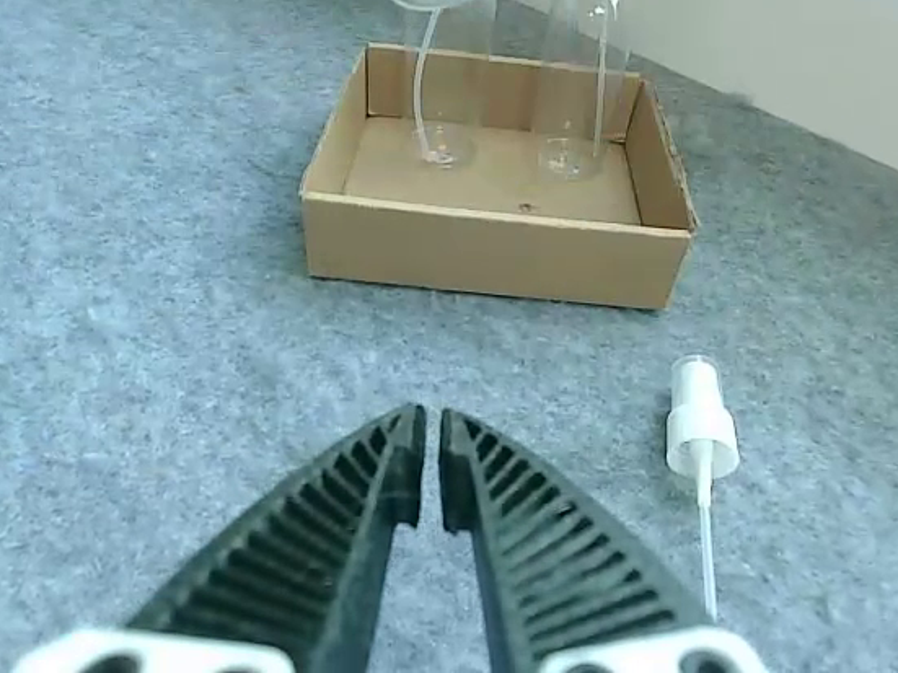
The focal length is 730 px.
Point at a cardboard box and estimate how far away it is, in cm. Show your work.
Pixel: (489, 225)
Edge pixels: (313, 157), (688, 195)
Apparent size = √((688 − 313)² + (195 − 157)²) = 377 px
Physical size ≈ 15.8 cm
Depth = focal length × physical size / apparent size = 730 × 15.8 / 377 = 30.6 cm
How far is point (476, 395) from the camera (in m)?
0.269
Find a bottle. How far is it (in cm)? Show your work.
Pixel: (584, 46)
Edge pixels: (549, 28), (624, 39)
Apparent size = √((624 − 549)² + (39 − 28)²) = 76 px
Physical size ≈ 3.6 cm
Depth = focal length × physical size / apparent size = 730 × 3.6 / 76 = 34.6 cm
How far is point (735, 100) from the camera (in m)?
0.484
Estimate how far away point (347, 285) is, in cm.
30.7
